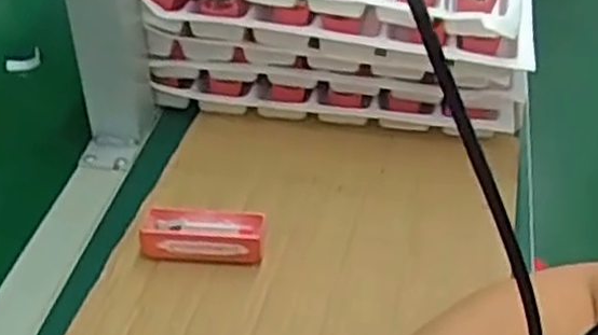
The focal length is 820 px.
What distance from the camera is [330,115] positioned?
648 millimetres

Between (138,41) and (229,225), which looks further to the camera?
(138,41)

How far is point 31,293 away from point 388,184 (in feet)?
0.99

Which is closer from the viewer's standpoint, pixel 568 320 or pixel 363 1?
pixel 568 320

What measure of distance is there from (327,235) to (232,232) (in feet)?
0.26

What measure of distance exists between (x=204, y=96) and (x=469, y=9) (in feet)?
0.72

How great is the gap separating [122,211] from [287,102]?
20.0 centimetres

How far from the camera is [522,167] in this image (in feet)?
2.12

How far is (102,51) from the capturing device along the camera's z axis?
0.62 m

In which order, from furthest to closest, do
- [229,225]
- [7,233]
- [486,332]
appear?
[7,233], [229,225], [486,332]

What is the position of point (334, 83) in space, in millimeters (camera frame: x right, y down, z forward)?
(27, -65, 639)

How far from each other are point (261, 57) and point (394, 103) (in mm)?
108

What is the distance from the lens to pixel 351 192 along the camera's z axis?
0.61 metres

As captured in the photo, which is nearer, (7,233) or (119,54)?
(119,54)

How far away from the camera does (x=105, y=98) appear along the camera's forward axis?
2.088 feet

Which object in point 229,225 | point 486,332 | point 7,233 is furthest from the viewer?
point 7,233

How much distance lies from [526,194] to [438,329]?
31.3 centimetres

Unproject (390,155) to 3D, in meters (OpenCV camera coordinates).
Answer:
(0.071, -0.009, 0.641)

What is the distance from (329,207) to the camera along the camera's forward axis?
0.61 m

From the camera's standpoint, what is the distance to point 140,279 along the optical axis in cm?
53.6

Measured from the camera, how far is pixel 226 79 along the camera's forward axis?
0.66 metres

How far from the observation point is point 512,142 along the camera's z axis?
24.95 inches

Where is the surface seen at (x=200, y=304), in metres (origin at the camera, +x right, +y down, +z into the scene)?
(-0.062, 0.086, 0.514)
